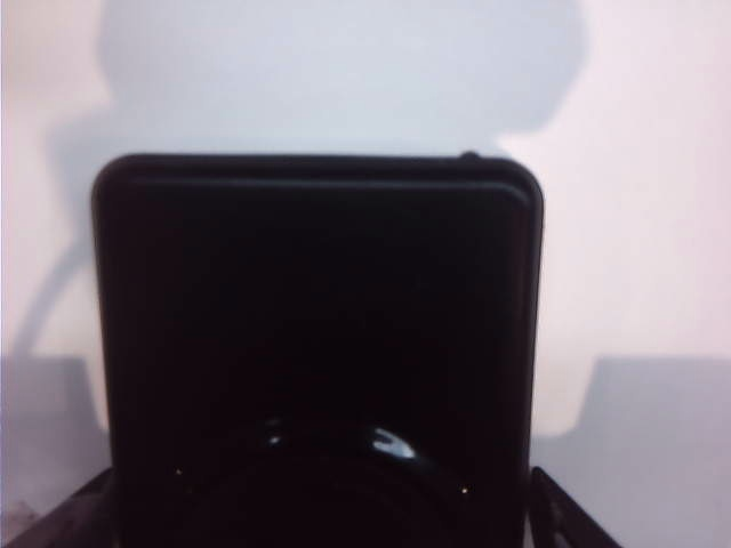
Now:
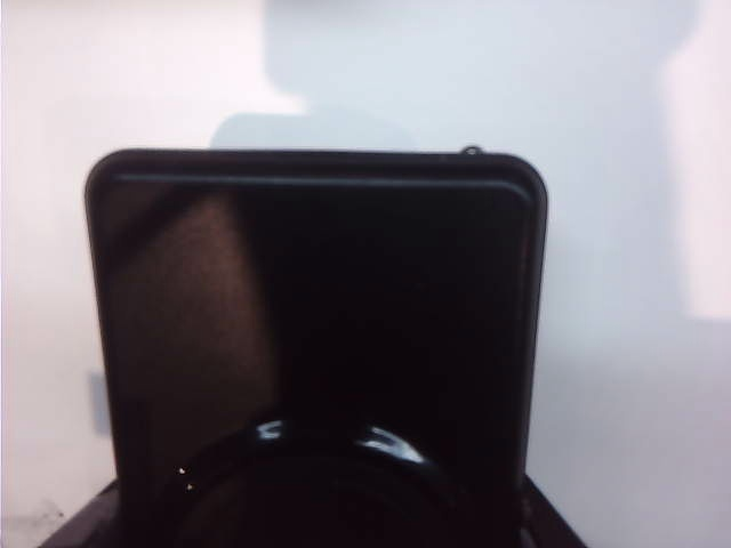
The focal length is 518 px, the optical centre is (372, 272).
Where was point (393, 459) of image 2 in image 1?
moved
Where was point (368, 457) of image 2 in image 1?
moved
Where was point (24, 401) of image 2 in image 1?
out of view
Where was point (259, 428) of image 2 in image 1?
moved
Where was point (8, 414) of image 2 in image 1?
out of view
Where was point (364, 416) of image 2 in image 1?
moved
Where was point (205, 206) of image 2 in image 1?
moved
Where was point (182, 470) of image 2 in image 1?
moved
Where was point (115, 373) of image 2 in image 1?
on the gripper
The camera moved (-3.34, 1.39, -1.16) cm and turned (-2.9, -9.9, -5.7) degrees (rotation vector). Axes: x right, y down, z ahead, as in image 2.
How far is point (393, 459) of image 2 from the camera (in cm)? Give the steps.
In image 1: it moved, so can't triangulate
Depth by eye ≈ 7.9 cm
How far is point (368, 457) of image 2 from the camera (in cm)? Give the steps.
In image 1: it moved, so can't triangulate
Depth by eye ≈ 7.9 cm
